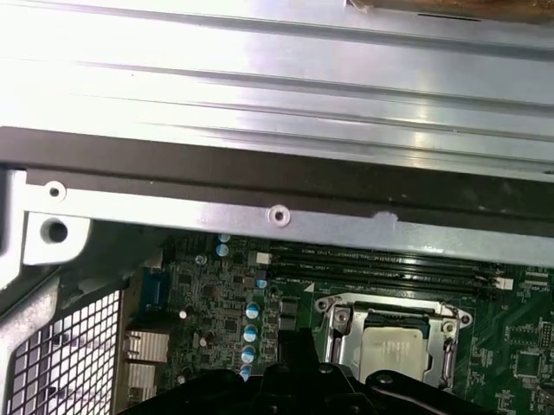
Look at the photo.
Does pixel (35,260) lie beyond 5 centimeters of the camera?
Yes
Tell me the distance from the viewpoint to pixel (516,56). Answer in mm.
244 millimeters
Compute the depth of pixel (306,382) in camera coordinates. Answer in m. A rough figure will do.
0.10 meters
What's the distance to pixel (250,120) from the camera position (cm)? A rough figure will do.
25 centimeters
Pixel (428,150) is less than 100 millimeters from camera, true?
No
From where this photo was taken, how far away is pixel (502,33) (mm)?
242 millimeters
